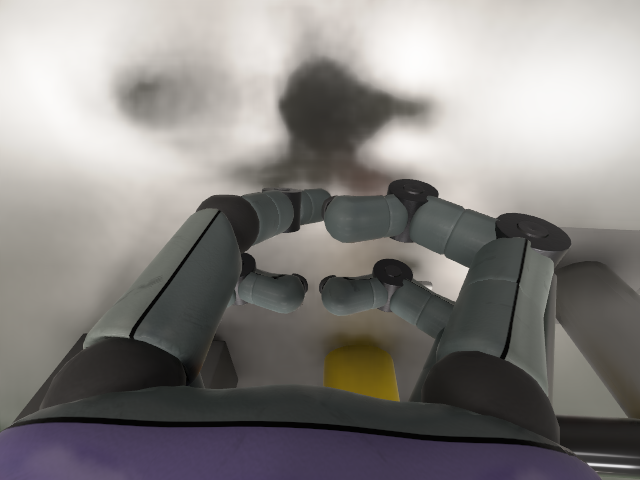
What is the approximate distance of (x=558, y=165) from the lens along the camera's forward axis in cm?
14.8

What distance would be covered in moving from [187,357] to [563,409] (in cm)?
45.7

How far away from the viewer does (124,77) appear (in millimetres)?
131

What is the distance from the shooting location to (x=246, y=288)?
0.358 feet

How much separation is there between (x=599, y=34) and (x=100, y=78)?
0.217 metres

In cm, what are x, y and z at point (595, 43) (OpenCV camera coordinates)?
(11.3, -8.1, 11.6)

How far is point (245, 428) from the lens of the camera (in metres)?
0.031

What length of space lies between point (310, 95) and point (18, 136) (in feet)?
0.525

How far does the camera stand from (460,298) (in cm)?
6.2

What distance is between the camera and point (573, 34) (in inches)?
4.49

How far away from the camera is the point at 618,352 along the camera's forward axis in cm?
15.0

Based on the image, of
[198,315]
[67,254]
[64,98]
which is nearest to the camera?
[198,315]

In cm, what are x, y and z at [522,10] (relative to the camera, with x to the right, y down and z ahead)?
(8.0, -9.0, 11.0)

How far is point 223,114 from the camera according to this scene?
14.0 cm

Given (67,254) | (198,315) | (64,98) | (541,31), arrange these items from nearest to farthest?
(198,315)
(541,31)
(64,98)
(67,254)

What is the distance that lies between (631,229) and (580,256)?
0.094 ft

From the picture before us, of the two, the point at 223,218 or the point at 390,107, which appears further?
the point at 390,107

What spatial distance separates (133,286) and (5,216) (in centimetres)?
21.9

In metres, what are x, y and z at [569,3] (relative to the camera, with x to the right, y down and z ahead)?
(0.096, -0.091, 0.108)

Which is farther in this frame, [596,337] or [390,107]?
[596,337]

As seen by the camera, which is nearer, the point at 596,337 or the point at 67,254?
the point at 596,337

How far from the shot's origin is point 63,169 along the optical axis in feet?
0.534

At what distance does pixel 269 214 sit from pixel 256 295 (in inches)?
1.38
